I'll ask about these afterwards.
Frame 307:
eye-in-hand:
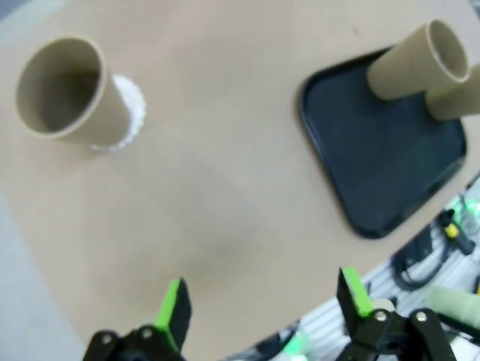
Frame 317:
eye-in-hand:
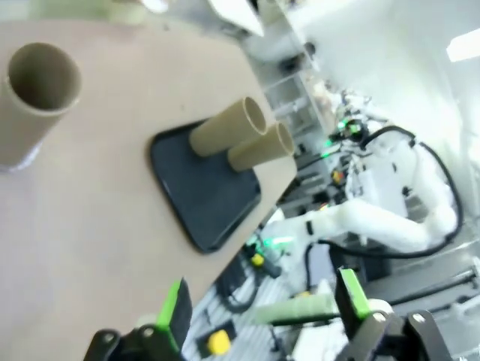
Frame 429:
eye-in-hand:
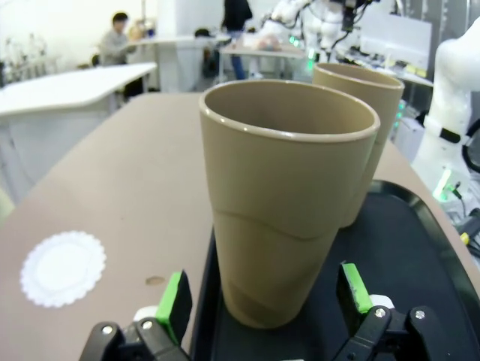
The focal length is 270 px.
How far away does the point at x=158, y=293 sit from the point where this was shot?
0.213 meters
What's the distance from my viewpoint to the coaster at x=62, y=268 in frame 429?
0.222 meters
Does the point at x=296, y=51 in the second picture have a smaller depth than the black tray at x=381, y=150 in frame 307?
no
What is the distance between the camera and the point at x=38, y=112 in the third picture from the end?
0.197 meters
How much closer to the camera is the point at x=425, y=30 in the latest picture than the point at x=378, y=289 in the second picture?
2.016 meters
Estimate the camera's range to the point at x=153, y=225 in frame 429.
0.282 meters
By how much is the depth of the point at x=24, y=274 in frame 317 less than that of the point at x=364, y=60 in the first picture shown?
0.127 meters
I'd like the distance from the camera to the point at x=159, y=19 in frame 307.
0.330 meters
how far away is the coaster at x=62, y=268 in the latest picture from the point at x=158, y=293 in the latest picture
0.105 meters
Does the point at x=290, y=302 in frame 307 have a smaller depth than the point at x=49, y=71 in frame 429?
yes
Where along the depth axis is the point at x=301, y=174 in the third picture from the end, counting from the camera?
0.366 meters
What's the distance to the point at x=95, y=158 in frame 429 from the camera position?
0.402 meters
